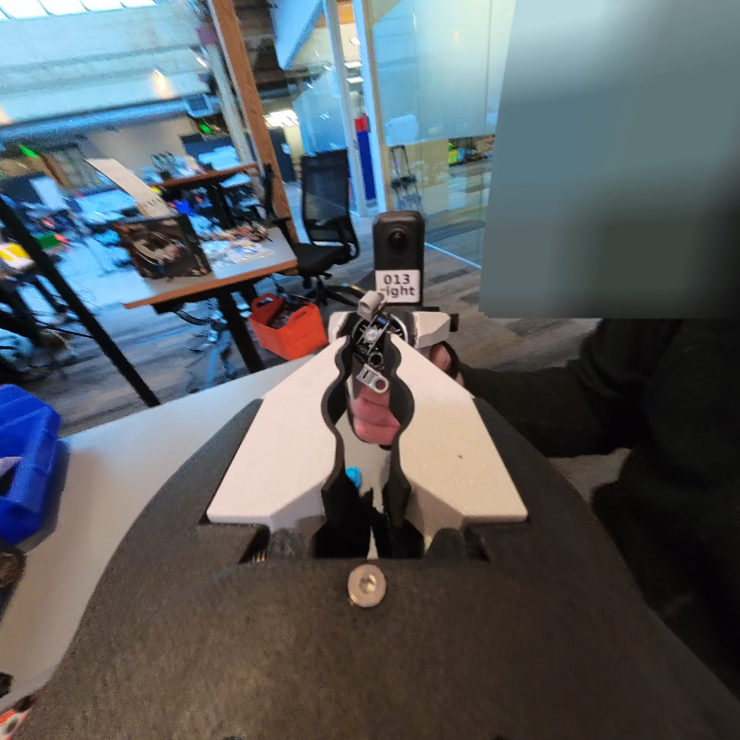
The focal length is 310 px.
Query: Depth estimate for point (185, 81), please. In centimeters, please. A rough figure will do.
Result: 497
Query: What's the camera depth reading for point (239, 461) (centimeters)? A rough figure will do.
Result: 7
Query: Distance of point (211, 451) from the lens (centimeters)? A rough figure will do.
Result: 8
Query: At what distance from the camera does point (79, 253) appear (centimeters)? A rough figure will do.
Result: 455
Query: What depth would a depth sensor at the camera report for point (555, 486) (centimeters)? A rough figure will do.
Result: 7
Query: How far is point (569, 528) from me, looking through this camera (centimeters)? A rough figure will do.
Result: 6
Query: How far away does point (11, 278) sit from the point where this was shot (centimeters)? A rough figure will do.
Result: 229
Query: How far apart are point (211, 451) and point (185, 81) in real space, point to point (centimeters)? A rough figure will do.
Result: 735
